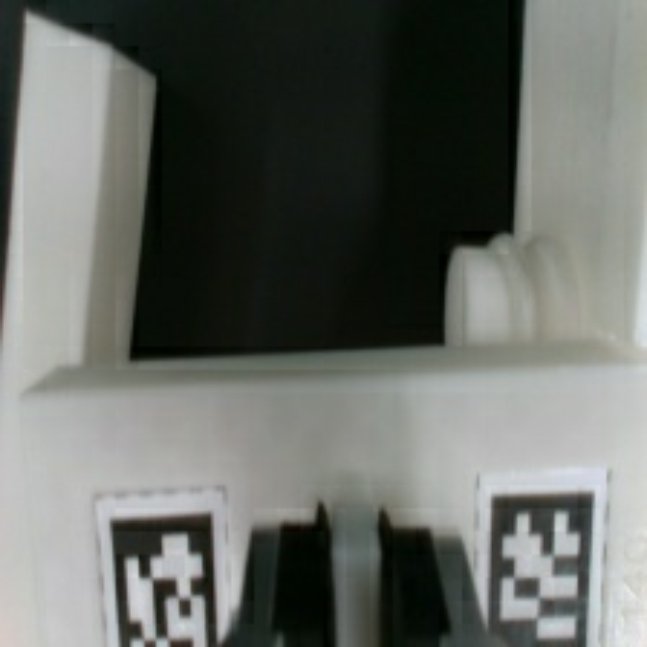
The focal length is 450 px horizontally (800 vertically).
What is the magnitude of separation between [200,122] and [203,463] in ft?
0.247

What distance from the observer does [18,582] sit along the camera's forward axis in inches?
4.48

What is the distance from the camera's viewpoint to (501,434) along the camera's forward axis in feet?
0.259

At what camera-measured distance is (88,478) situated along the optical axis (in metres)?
0.079

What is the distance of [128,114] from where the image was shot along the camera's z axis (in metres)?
0.118

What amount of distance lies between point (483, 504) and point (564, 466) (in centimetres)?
1.4

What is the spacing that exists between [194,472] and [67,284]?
2.04 inches

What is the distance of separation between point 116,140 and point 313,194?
2.12 inches

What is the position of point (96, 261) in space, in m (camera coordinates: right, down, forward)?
(-0.056, -0.008, 0.111)

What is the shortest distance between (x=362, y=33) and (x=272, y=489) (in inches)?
3.37

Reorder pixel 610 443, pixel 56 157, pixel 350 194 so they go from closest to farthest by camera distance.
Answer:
pixel 610 443
pixel 56 157
pixel 350 194

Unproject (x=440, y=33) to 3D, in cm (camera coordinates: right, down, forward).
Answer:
(3.3, -4.7, 13.4)

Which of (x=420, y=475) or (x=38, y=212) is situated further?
(x=38, y=212)

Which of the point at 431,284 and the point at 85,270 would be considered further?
the point at 431,284

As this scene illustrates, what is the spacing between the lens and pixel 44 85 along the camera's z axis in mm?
104

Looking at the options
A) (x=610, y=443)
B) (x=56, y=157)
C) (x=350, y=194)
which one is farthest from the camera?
(x=350, y=194)

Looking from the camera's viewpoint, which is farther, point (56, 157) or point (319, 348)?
point (319, 348)

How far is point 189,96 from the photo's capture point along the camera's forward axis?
0.135 metres

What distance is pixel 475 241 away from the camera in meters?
0.139

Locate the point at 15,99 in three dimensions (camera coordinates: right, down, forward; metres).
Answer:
(-0.093, -0.037, 0.136)

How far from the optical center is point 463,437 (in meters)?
0.079

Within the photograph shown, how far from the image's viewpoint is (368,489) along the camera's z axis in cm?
8.0

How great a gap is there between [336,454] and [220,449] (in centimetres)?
2.0
